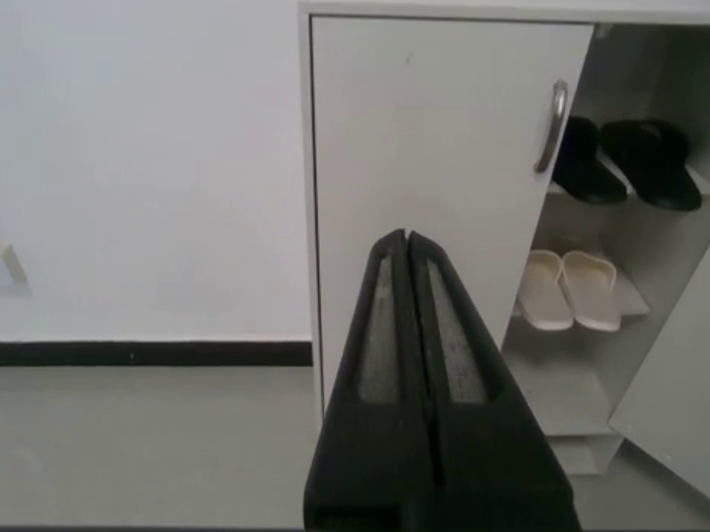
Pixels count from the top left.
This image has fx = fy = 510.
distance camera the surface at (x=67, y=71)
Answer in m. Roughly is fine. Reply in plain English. Measured from the camera, the surface at (x=67, y=71) is 0.64 meters away.
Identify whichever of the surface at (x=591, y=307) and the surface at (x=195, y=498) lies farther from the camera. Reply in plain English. Comparing the surface at (x=195, y=498) and the surface at (x=591, y=307), the more distant object is the surface at (x=195, y=498).
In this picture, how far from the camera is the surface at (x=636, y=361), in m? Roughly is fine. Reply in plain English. The depth at the surface at (x=636, y=361) is 0.70 meters.
